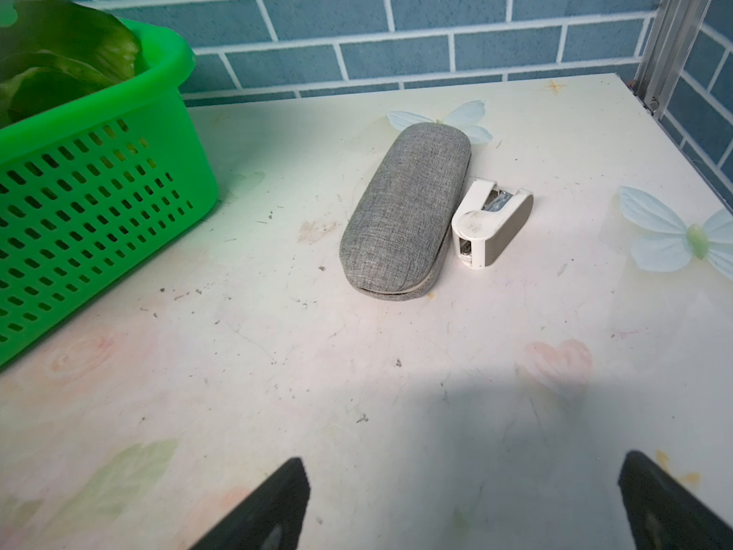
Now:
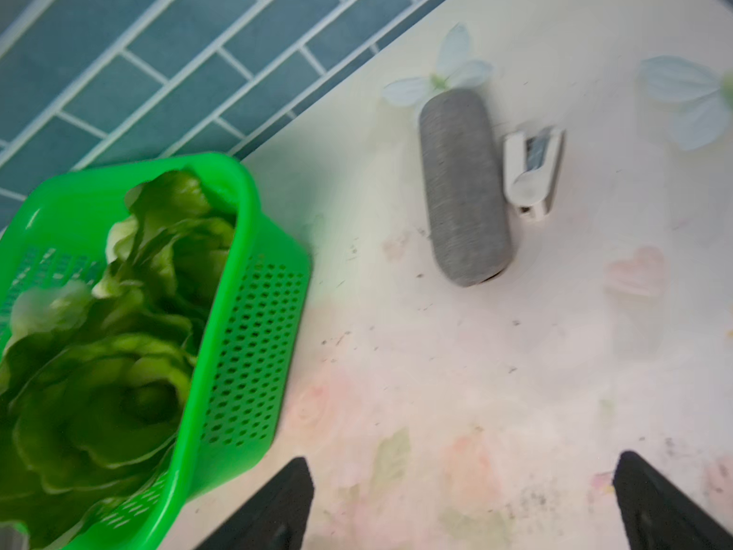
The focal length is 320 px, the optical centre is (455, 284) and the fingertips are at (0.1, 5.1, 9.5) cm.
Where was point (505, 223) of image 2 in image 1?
[437, 248]
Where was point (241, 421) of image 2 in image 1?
out of view
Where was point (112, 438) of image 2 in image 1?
out of view
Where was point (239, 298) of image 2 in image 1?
[69, 155]
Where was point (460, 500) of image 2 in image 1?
out of view
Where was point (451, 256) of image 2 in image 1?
[359, 244]
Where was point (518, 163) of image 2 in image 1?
[477, 202]
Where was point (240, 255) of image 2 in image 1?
[106, 102]
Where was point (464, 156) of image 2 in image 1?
[426, 170]
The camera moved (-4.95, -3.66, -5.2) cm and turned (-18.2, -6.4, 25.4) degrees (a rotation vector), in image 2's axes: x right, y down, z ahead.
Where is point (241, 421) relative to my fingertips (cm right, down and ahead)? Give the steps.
Same point in image 1: out of view, so can't triangulate
Depth by eye: about 24.2 cm
Right of the camera: about -16.3 cm
Down from the camera: about 9.6 cm
From the fingertips = (right, down, depth) - fingertips = (-16.3, 9.6, 24.2) - (0.1, 5.1, 9.5) = (-16.4, 4.5, 14.7) cm
Would closing now pinch that exact spot? no
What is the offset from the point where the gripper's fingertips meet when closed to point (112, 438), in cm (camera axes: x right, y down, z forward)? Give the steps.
Same point in image 1: out of view, so can't triangulate
Depth by eye: about 20.4 cm
Right of the camera: about -22.0 cm
Down from the camera: about 9.1 cm
From the fingertips = (right, down, depth) - fingertips = (-22.0, 9.1, 20.4) - (0.1, 5.1, 9.5) = (-22.1, 4.0, 10.9) cm
Would closing now pinch that exact spot? no
